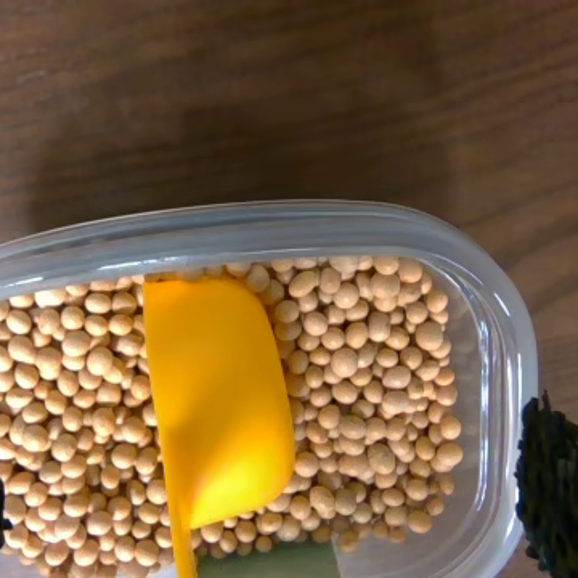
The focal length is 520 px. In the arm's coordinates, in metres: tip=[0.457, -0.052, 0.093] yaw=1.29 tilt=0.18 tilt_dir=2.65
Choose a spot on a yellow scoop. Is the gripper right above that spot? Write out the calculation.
Yellow scoop: pixel (215, 366)
Where the gripper would land: (235, 396)
Error right in the image ~ -0.005 m
Error up in the image ~ 0.008 m
Image right, in the arm's axes = (cos(yaw), sin(yaw)) = (cos(1.29), sin(1.29)) = (0.277, 0.961)
Image up, in the arm's axes = (-sin(yaw), cos(yaw)) = (-0.961, 0.277)
Move = error right * image right + error up * image up = -0.005 * (0.277, 0.961) + 0.008 * (-0.961, 0.277) = (-0.009, -0.003) m
Target = tip + move = (0.457, -0.052) + (-0.009, -0.003) = (0.448, -0.055) m
Distance to move = sqrt((-0.009)**2 + (-0.003)**2) = 0.009 m
Lined up (within 0.02 m)? 0.009 < 0.02, so yes
